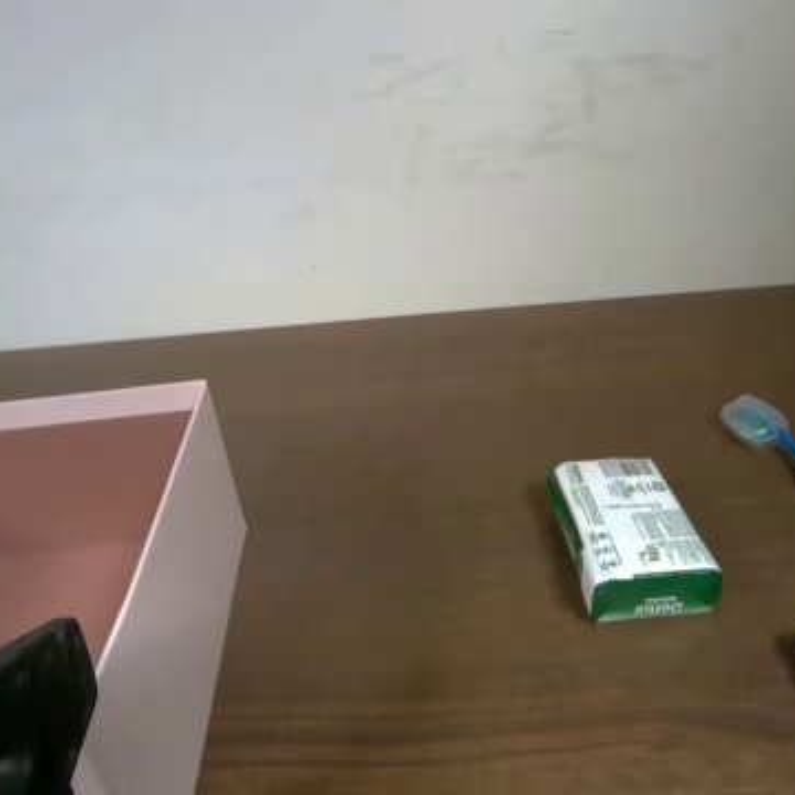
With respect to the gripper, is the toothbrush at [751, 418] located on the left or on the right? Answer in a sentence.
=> Measured against the claw, the toothbrush at [751, 418] lies right.
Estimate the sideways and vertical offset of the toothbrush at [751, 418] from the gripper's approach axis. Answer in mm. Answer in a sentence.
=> The in-plane displacement from the gripper axis to the toothbrush at [751, 418] amounts to 187 mm right and 118 mm down.
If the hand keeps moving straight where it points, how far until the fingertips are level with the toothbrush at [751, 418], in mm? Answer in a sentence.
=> The fingertips would draw level with the toothbrush at [751, 418] after a forward move of 310 mm.
